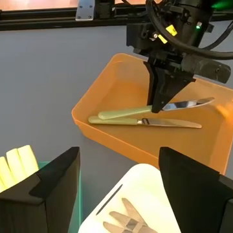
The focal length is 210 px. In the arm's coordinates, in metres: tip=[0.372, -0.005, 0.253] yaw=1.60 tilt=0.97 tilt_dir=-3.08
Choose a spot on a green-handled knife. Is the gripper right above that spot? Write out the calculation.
Green-handled knife: at (124, 115)
Going straight down, the gripper lands at: (116, 229)
Offset right in the image ~ 0.027 m
Offset up in the image ~ 0.199 m
Image right, in the arm's axes = (cos(yaw), sin(yaw)) = (cos(1.60), sin(1.60)) = (-0.029, 1.000)
Image up, in the arm's axes = (-sin(yaw), cos(yaw)) = (-1.000, -0.029)
Move = offset right * image right + offset up * image up = 0.027 * (-0.029, 1.000) + 0.199 * (-1.000, -0.029) = (-0.200, 0.021) m
Goal = tip + move = (0.372, -0.005) + (-0.200, 0.021) = (0.172, 0.016) m
Length of the move = sqrt((-0.200)**2 + 0.021**2) = 0.201 m
Lined up (within 0.02 m)? 0.201 >= 0.02, so no
